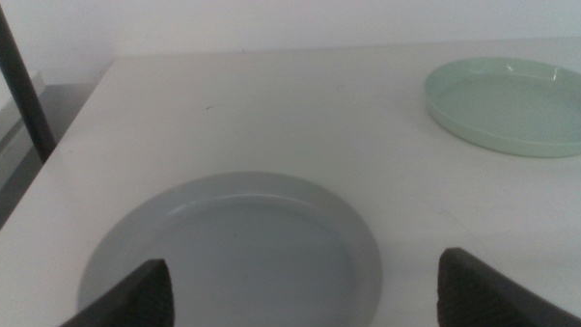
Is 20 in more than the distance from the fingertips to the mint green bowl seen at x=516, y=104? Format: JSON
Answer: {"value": true}
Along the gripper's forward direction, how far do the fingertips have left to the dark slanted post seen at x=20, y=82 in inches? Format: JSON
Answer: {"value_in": 11.8}
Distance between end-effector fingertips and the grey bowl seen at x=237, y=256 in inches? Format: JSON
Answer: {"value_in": 7.4}
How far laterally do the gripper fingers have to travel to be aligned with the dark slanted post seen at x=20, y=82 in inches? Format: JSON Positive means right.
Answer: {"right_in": -9.9}
